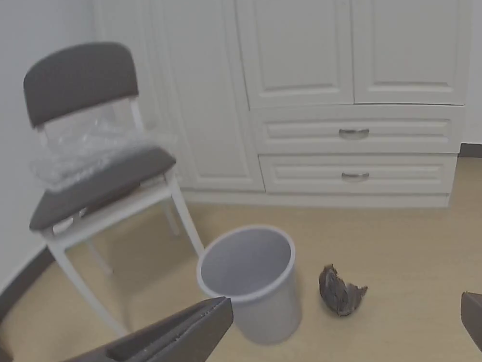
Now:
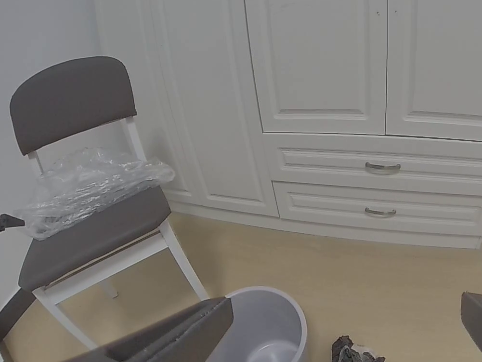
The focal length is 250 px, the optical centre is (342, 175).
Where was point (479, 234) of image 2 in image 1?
[445, 192]
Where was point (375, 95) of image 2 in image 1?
[344, 70]
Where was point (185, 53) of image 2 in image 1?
[180, 44]
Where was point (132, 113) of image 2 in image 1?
[135, 92]
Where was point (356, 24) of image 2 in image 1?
[326, 13]
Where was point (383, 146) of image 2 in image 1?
[353, 113]
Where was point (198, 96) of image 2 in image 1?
[191, 82]
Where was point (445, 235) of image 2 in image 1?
[415, 195]
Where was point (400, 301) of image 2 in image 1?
[379, 250]
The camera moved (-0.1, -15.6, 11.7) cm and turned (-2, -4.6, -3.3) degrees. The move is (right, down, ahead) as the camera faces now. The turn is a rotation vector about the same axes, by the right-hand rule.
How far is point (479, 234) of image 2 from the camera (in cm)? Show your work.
In image 1: (445, 192)
Lens distortion: too large to triangulate
Depth by eye ≈ 83.8 cm
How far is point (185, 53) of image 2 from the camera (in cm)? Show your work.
In image 1: (180, 44)
Lens distortion: too large to triangulate
Depth by eye ≈ 70.9 cm
